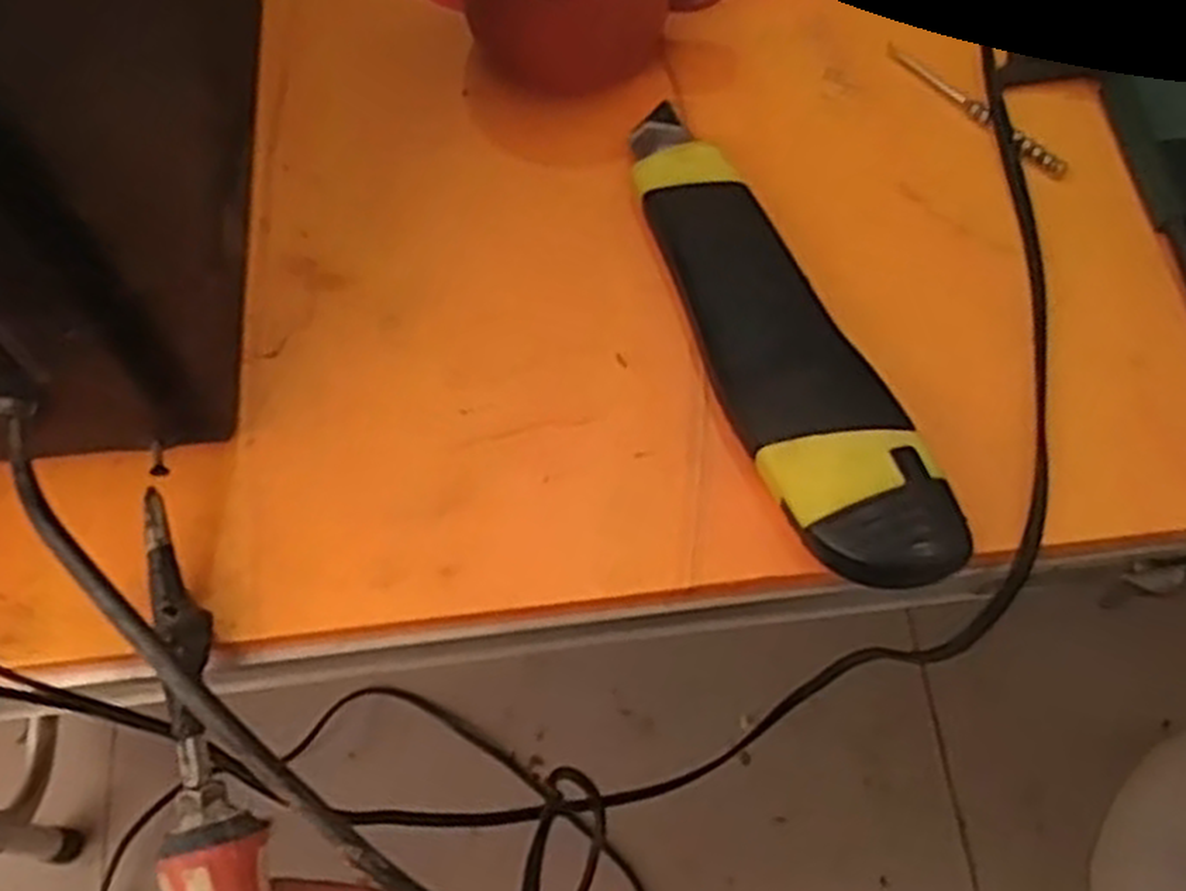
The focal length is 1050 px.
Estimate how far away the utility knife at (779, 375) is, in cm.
28.4
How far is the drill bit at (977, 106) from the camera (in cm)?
32.3
